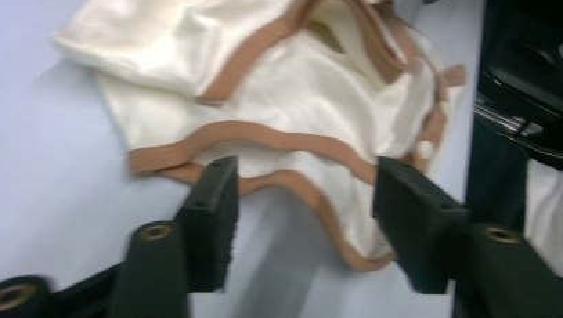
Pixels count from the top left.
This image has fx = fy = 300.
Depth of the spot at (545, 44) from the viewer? 673 millimeters
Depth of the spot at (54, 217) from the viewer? 120 millimeters
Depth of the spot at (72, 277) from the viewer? 111 millimeters
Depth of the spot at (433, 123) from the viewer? 159 millimeters
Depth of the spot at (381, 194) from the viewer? 95 millimeters
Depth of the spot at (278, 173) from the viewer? 127 millimeters
